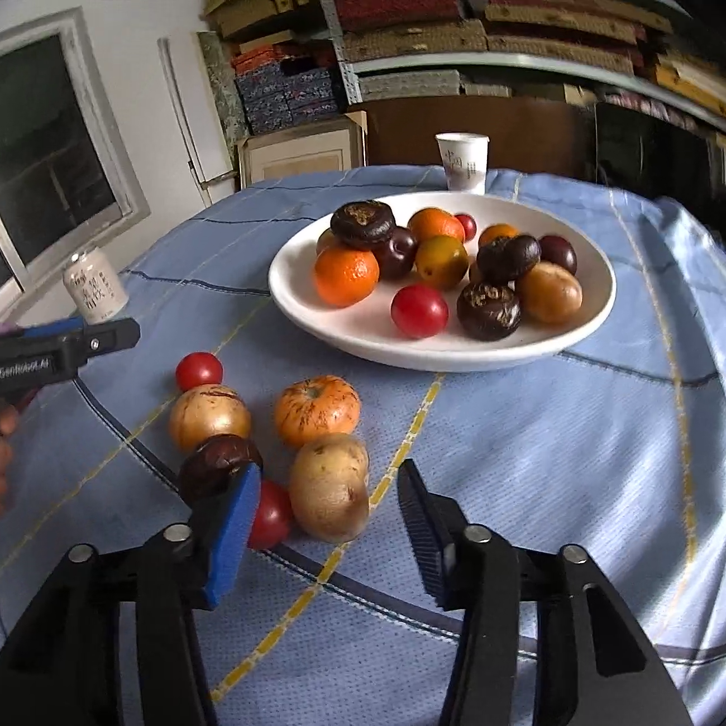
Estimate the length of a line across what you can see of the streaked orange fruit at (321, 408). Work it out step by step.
Actual span ≈ 4.1 cm
Edges: (274, 422), (359, 397)
Apparent span = √((359 − 274)² + (422 − 397)²) = 89 px
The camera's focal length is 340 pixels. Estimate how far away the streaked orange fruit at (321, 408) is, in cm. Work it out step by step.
Depth = focal length × actual span ÷ apparent span = 340 × 4.1 ÷ 89 = 15.7 cm
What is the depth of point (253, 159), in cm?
132.9
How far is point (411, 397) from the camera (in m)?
0.180
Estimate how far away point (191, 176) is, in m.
1.267
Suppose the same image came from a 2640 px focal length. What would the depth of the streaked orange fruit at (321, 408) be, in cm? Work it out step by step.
Depth = focal length × actual span ÷ apparent span = 2640 × 4.1 ÷ 89 = 121.6 cm
